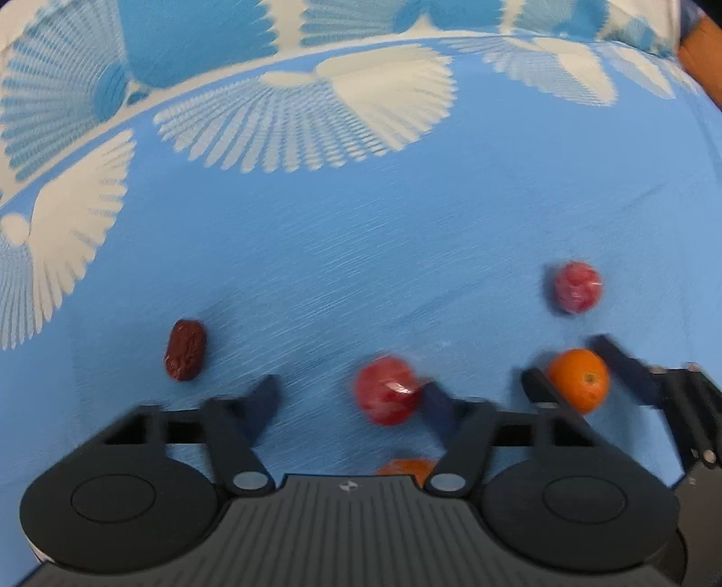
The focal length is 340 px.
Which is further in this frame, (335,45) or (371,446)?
(335,45)

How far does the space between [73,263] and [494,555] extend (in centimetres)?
28.2

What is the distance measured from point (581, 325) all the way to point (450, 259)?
91 mm

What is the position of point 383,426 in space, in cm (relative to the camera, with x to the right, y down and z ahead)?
(1.5, 5.9, 15.1)

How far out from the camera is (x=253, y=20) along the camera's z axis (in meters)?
0.203

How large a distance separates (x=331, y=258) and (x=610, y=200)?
225mm

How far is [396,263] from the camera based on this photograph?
7.09 inches

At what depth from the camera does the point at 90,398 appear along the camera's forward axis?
0.501 feet

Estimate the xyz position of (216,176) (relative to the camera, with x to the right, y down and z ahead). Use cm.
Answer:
(-9.2, -8.5, 20.5)

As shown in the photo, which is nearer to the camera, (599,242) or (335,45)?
(599,242)

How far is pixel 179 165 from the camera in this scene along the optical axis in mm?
210

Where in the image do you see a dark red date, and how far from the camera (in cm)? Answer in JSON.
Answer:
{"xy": [186, 349], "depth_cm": 15.1}

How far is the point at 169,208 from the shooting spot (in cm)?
19.7

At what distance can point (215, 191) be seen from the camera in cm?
20.1

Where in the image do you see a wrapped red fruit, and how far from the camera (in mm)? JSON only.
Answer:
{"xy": [386, 395], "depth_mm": 137}

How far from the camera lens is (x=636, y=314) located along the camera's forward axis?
0.166 m

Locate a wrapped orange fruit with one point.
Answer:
[403, 467]

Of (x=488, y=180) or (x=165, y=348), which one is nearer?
(x=165, y=348)

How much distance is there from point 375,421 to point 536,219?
0.530 feet

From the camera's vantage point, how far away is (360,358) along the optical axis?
0.162 meters
